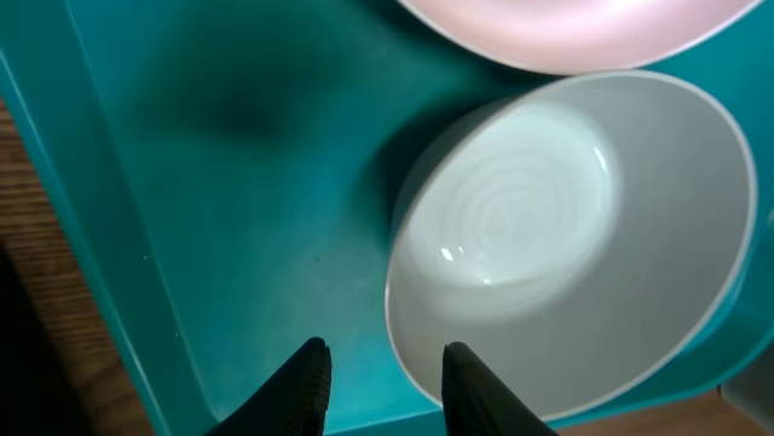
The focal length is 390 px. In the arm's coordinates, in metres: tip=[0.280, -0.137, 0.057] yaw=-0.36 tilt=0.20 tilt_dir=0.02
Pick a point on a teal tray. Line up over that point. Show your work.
Teal tray: at (230, 120)
Where the gripper would land: (354, 245)
Offset right in the picture ~ -0.040 m
Offset up in the picture ~ 0.049 m
Picture right, in the arm's axes = (cos(yaw), sin(yaw)) = (cos(-0.36), sin(-0.36)) = (0.936, -0.352)
Picture up, in the arm's axes = (-sin(yaw), cos(yaw)) = (0.352, 0.936)
Move = offset right * picture right + offset up * picture up = -0.040 * (0.936, -0.352) + 0.049 * (0.352, 0.936) = (-0.020, 0.060) m
Goal = tip + move = (0.280, -0.137) + (-0.020, 0.060) = (0.260, -0.077) m
Length of the move = sqrt((-0.020)**2 + 0.060**2) = 0.063 m
Lined up before moving (within 0.02 m)? 0.063 >= 0.02, so no
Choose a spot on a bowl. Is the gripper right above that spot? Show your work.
Bowl: at (578, 198)
Where the gripper would land: (354, 245)
Offset right in the picture ~ 0.091 m
Offset up in the picture ~ 0.017 m
Picture right, in the arm's axes = (cos(yaw), sin(yaw)) = (cos(-0.36), sin(-0.36)) = (0.936, -0.352)
Picture up, in the arm's axes = (-sin(yaw), cos(yaw)) = (0.352, 0.936)
Move = offset right * picture right + offset up * picture up = 0.091 * (0.936, -0.352) + 0.017 * (0.352, 0.936) = (0.091, -0.016) m
Goal = tip + move = (0.280, -0.137) + (0.091, -0.016) = (0.371, -0.153) m
Length of the move = sqrt(0.091**2 + (-0.016)**2) = 0.092 m
Lined up (within 0.02 m)? 0.092 >= 0.02, so no
